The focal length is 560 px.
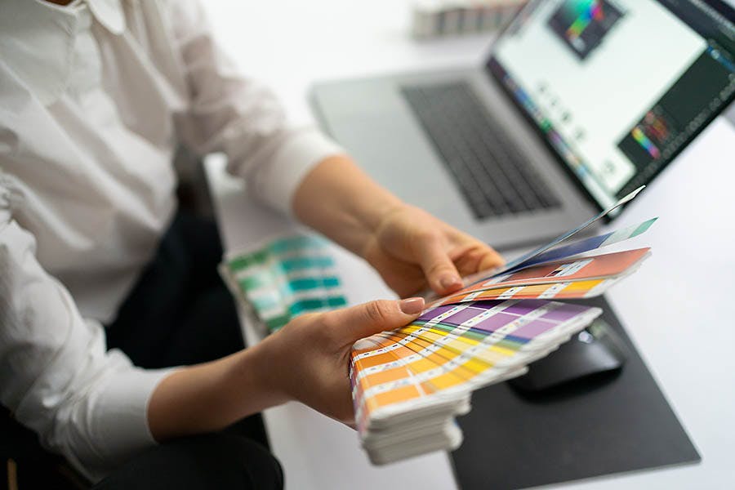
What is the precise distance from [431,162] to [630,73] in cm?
31

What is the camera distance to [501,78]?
3.32ft

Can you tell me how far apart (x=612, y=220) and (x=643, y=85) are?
186 millimetres

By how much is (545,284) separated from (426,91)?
686 millimetres

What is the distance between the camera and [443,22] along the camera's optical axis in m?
1.14

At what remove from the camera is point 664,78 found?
729mm

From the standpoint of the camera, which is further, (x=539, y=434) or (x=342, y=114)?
(x=342, y=114)

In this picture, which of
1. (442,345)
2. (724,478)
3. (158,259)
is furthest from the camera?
(158,259)

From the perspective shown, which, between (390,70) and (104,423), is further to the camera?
(390,70)

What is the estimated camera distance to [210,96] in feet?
2.81

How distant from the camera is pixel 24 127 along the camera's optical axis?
58cm

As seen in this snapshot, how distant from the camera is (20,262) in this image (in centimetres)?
55

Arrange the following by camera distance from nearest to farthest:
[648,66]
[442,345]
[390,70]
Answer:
[442,345] < [648,66] < [390,70]

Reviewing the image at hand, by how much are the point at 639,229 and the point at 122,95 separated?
647 millimetres

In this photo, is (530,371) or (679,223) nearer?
(530,371)

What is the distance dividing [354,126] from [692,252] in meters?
0.55

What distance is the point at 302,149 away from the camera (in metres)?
0.82

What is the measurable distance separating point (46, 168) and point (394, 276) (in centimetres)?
42

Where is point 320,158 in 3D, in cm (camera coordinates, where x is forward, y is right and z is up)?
(81, -7, 13)

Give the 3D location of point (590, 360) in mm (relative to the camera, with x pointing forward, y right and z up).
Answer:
(640, 254, -132)

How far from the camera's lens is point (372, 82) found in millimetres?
1046

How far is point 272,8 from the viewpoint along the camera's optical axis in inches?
48.0

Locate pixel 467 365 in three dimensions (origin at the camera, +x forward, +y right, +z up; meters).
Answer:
(0.36, 0.06, -0.08)
